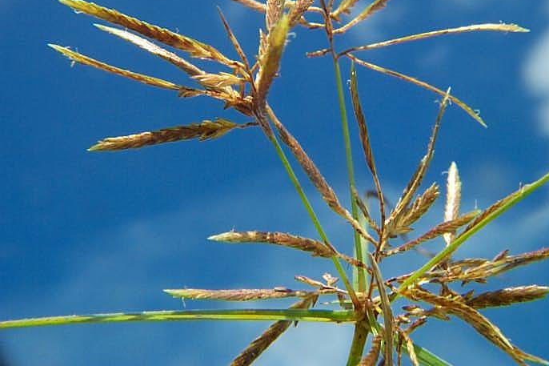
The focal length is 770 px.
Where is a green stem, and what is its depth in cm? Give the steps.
Position in the image: (351, 179)
Edges: (335, 58), (362, 290)
Apparent span = √((362 − 335)² + (290 − 58)²) = 234 px
True span ≈ 2.0 cm
Distance = focal length × true span ÷ apparent span = 770 × 2.0 ÷ 234 = 6.6 cm
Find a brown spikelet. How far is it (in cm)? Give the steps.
Position in the image: (441, 33)
Edges: (338, 54), (527, 30)
Apparent span = √((527 − 338)² + (54 − 30)²) = 191 px
True span ≈ 1.8 cm
Distance = focal length × true span ÷ apparent span = 770 × 1.8 ÷ 191 = 7.3 cm
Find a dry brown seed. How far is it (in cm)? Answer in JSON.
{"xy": [145, 28], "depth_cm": 5.8}
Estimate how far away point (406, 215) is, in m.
0.06
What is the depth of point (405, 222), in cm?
6.0
